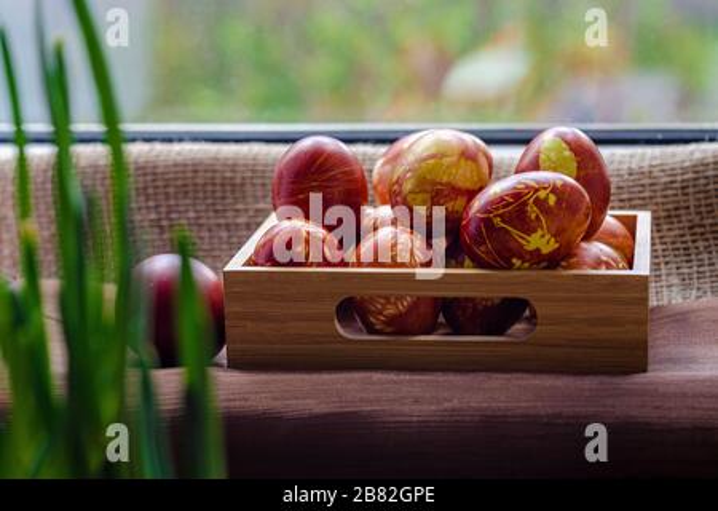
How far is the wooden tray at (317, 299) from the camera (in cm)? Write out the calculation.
Opposite edges: (225, 291), (650, 291)
True span ≈ 19.3 cm
Span in pixels = 650 - 225 = 425 px
Focal length ≈ 2180 px
Depth = focal length · true span / span in pixels = 2180 · 19.3 / 425 = 99.0 cm
